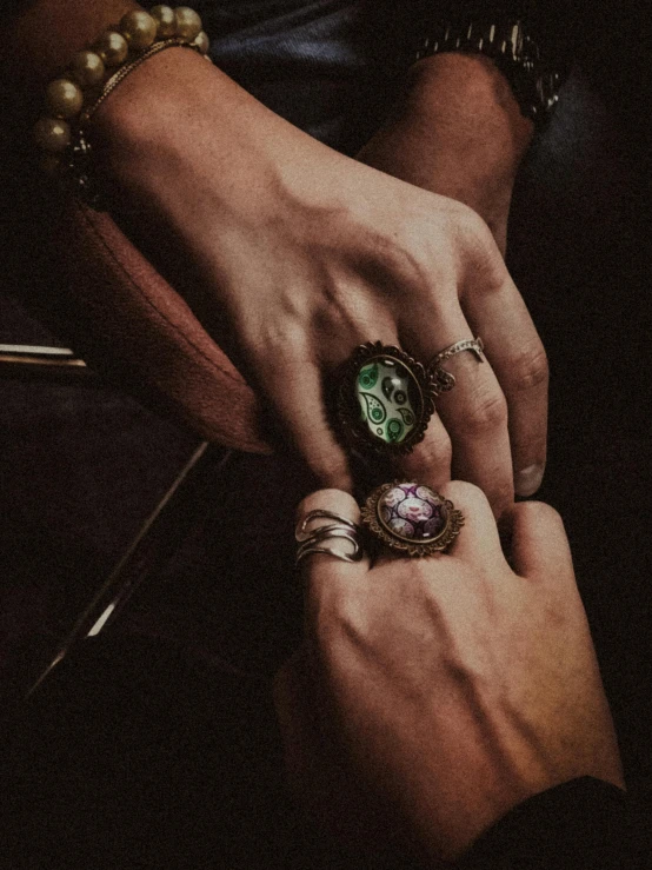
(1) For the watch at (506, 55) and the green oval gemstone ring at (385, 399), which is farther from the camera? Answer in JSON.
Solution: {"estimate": "watch"}
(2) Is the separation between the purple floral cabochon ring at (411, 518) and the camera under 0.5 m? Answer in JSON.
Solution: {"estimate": true}
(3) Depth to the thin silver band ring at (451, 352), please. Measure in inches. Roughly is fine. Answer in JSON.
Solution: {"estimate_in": 11}
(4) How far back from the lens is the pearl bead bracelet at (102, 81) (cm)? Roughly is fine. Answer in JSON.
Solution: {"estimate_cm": 28}
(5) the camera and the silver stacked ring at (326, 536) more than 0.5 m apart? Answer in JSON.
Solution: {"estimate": false}
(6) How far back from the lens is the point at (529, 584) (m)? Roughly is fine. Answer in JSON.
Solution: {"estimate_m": 0.27}
